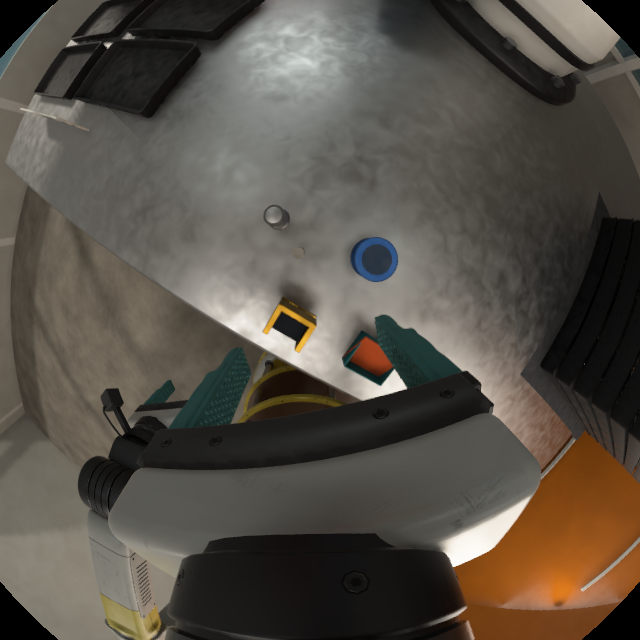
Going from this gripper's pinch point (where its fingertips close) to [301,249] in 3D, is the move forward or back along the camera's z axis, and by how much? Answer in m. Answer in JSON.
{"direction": "forward", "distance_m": 0.339}

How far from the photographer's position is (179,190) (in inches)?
21.08

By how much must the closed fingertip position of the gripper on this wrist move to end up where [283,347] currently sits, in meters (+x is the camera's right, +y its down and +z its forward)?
(-0.093, 0.055, 0.490)

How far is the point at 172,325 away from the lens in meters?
1.39

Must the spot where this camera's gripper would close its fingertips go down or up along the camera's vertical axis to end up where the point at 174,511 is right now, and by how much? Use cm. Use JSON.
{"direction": "down", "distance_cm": 2.5}

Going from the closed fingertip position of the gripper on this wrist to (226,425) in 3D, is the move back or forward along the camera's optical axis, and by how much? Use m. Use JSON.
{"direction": "back", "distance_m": 0.111}

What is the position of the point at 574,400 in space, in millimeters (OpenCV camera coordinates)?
(1116, 353, 638)

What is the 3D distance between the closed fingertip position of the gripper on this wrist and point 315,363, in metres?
0.52

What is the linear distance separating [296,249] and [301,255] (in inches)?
0.67

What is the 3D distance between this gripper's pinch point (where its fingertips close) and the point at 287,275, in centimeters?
45.9

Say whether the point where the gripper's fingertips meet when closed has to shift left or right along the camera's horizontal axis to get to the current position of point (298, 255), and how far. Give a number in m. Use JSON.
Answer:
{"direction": "left", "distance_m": 0.040}

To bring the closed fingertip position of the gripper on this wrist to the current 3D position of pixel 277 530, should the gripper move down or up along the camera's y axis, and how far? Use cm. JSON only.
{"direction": "down", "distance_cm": 2.0}

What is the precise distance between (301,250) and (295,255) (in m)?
0.02

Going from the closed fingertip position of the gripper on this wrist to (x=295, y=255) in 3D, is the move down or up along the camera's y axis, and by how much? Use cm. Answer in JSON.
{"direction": "up", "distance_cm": 16.0}

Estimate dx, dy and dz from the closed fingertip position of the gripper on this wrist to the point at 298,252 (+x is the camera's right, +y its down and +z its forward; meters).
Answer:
(-0.040, -0.166, 0.341)

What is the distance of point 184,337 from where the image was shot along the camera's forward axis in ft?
4.63

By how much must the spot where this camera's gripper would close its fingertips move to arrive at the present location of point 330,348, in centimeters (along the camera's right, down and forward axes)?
(3.6, 5.8, 49.5)

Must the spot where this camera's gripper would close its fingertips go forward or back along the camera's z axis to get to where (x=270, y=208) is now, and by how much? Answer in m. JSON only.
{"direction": "forward", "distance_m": 0.302}

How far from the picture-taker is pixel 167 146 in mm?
491
